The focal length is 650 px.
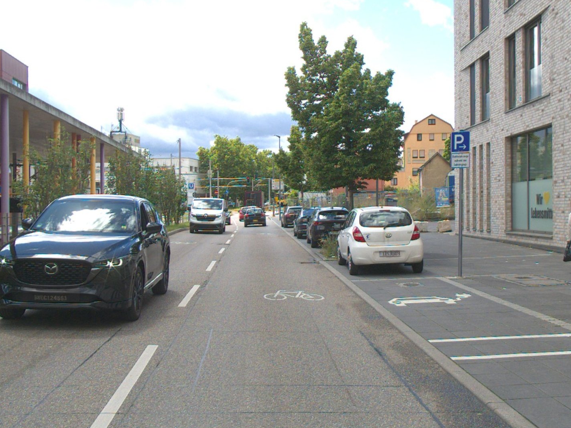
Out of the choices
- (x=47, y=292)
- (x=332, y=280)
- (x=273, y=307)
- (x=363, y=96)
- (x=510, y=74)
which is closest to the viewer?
(x=47, y=292)

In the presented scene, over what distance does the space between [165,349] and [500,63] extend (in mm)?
20121

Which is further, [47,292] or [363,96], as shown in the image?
[363,96]

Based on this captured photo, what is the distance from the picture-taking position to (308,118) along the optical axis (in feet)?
68.6

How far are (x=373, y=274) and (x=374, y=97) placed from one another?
588cm

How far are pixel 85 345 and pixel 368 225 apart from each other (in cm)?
843

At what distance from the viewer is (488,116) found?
26.0m

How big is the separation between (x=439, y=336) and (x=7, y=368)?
188 inches

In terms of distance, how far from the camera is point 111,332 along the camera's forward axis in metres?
8.12

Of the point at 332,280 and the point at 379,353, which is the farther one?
the point at 332,280

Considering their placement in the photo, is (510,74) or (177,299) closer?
(177,299)

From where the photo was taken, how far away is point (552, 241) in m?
19.4

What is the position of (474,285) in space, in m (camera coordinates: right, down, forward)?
(3.60, 1.30, 12.33)

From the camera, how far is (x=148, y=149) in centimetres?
3126

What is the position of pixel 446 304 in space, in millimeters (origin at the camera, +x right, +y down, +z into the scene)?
(2545, 1357, 10236)

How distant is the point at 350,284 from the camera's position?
43.0 feet

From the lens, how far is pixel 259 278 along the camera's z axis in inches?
565

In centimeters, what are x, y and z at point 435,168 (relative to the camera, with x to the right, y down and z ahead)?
(1697, -496, 7322)

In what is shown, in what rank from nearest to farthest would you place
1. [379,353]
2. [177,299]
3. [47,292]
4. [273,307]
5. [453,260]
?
[379,353]
[47,292]
[273,307]
[177,299]
[453,260]

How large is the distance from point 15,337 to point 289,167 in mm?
31501

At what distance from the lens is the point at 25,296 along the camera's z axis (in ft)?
27.0

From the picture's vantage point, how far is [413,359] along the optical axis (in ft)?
22.4

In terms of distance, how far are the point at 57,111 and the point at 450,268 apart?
65.3ft
